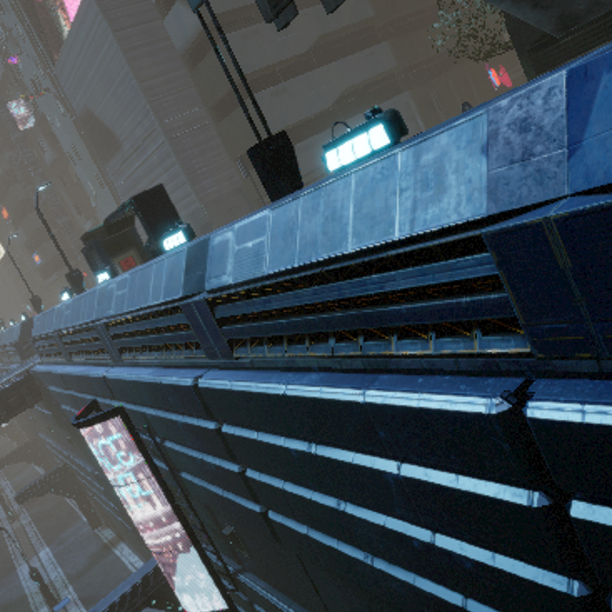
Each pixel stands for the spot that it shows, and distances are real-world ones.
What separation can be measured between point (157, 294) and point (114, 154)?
81.9ft

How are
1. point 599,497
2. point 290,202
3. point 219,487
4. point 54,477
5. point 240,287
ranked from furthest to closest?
point 54,477 > point 219,487 > point 240,287 > point 290,202 > point 599,497

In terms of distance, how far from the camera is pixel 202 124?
28.2 meters

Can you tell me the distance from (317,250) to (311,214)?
51 centimetres

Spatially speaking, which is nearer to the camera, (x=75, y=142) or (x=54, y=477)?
(x=54, y=477)

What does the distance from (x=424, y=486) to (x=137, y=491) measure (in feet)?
54.2

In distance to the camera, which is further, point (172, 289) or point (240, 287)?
point (172, 289)

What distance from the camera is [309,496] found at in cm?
824

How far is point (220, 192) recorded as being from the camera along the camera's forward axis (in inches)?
1116

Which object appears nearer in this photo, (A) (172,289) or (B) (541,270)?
(B) (541,270)

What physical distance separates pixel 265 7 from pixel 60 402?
1910 cm

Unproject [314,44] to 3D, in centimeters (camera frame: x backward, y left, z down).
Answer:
(-2951, -26, -1431)

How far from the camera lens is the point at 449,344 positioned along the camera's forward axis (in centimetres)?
538

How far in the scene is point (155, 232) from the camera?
14.9 m

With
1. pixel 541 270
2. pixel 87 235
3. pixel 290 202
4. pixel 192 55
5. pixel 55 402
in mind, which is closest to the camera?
pixel 541 270

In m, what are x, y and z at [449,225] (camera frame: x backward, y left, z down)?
(-4.79, -1.17, -0.68)

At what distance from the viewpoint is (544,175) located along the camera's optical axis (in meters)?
4.40

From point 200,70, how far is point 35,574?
27529 millimetres

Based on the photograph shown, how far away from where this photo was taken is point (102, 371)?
14.5 meters

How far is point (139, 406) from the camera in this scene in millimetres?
13105

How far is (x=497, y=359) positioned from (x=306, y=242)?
2487 millimetres

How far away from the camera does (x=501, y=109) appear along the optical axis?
4.62 meters

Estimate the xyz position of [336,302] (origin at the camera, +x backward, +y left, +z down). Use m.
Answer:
(-6.58, -0.31, -0.04)
